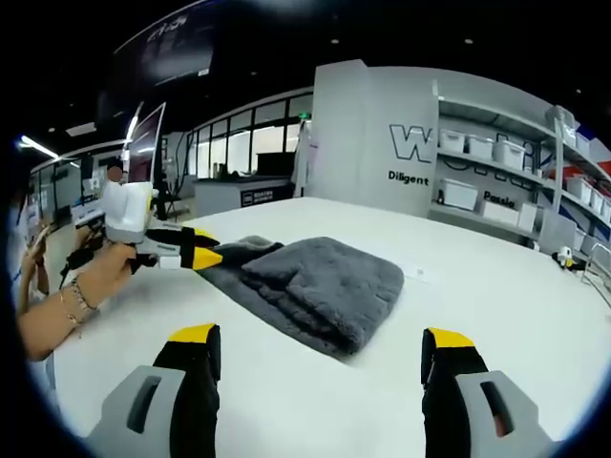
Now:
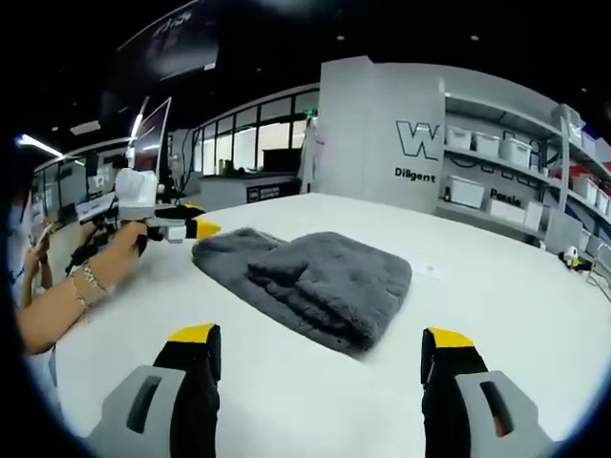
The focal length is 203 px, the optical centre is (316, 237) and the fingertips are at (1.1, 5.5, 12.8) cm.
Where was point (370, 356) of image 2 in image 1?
[356, 360]
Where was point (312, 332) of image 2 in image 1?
[301, 335]
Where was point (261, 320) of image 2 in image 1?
[254, 322]
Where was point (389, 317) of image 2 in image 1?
[378, 322]
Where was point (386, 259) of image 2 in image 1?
[377, 264]
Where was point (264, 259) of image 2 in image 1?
[258, 264]
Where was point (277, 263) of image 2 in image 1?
[270, 268]
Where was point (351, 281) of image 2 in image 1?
[341, 286]
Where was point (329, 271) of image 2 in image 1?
[320, 276]
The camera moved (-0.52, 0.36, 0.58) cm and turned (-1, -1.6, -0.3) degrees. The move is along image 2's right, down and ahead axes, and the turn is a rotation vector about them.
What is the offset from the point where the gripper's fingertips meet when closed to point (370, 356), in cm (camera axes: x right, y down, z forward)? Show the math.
In image 1: (356, 360)
Lens distortion: too large to triangulate
Depth by eye ≈ 17.2 cm
Right of the camera ≈ 5.4 cm
Down from the camera ≈ 11.8 cm
Offset = (right, down, depth) - fingertips = (5.4, 11.8, 17.2) - (1.1, 5.5, 12.8) = (4.3, 6.3, 4.4) cm
If I closed now, would that point be between the fingertips? no
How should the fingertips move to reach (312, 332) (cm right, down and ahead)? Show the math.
In image 1: (301, 335)
Lens distortion: small
Without the rotation = (301, 335) rotated by (1, 1.6, 0.3) degrees = (306, 330)
Shift in x = 306 - 312 = -6 px, too small to triangulate
Depth by eye ≈ 19.6 cm
Right of the camera ≈ -0.5 cm
Down from the camera ≈ 9.9 cm
Offset = (right, down, depth) - fingertips = (-0.5, 9.9, 19.6) - (1.1, 5.5, 12.8) = (-1.6, 4.4, 6.8) cm
If I closed now, would that point be between the fingertips? no
